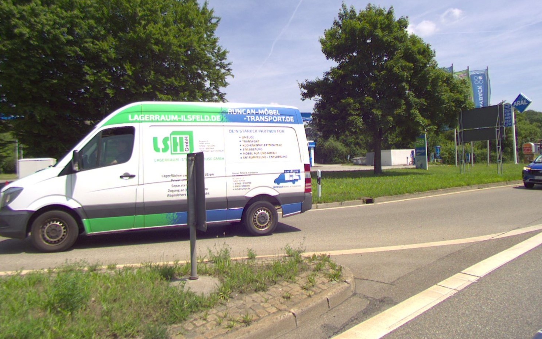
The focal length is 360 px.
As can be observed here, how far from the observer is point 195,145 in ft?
22.3

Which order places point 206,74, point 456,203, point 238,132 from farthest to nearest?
point 206,74 > point 456,203 > point 238,132

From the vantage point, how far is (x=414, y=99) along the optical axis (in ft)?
75.4

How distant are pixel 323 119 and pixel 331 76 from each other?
3.16 metres

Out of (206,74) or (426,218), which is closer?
(426,218)

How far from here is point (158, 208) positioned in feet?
21.2

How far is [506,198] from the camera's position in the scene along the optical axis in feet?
42.7

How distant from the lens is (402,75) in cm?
2238

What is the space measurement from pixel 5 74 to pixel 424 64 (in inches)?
918

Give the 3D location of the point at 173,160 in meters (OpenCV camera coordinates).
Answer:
(-1.80, -0.15, 6.65)

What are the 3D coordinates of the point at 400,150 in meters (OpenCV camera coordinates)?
(19.57, -2.82, 55.89)

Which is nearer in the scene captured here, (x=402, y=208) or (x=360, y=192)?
(x=402, y=208)

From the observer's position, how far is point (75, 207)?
624cm

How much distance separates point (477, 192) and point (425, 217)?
23.3ft

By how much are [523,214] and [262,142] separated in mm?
7084

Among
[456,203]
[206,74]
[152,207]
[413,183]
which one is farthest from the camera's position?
[206,74]

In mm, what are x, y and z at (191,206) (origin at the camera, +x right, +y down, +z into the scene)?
(-1460, 651, 6685)

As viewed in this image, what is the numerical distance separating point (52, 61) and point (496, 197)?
19.8 m

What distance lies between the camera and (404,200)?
1305 centimetres

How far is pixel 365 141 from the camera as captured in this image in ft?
223

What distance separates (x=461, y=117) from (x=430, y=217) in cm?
1789

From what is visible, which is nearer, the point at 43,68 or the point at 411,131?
the point at 43,68

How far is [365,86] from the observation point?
79.6 feet
